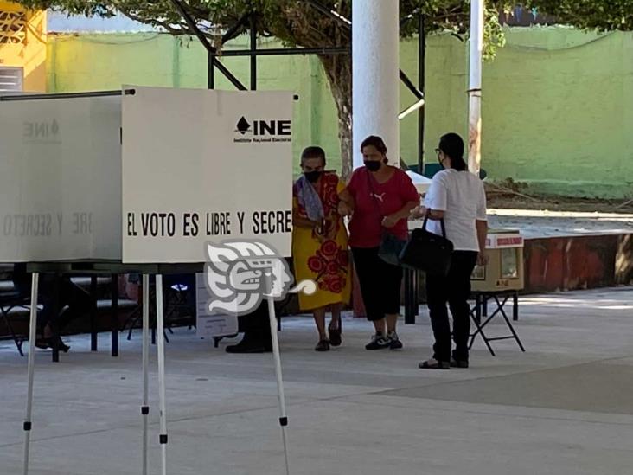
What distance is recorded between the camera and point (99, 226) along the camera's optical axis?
6.79 metres

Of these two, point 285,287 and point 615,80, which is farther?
point 615,80

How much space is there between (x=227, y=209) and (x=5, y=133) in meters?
1.21

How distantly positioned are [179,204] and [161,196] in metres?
0.10

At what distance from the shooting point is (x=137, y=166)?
20.1 ft

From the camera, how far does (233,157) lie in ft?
21.2

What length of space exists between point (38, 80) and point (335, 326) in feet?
81.0

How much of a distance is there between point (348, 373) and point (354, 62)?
474 cm

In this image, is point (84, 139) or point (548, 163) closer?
point (84, 139)

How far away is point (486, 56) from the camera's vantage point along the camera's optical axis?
2494 centimetres

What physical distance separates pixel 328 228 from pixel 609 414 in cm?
381

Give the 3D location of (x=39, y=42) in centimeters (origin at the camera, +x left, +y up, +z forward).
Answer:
(713, 500, 3575)

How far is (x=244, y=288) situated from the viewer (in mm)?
6961

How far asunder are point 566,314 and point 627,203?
1641 cm

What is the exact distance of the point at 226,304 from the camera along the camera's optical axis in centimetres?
848

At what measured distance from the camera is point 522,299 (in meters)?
17.0

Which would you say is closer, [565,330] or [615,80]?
[565,330]

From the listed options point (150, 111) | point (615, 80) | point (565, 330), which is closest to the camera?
point (150, 111)

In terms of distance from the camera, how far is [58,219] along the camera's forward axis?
6.80 m

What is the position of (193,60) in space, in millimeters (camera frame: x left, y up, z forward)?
(3114, 4480, 35125)

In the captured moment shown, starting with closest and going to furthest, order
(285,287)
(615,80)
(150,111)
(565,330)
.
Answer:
(150,111) < (285,287) < (565,330) < (615,80)

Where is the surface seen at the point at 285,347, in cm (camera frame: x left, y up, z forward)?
(28, -100, 1264)

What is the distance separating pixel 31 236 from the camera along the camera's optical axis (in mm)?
6730
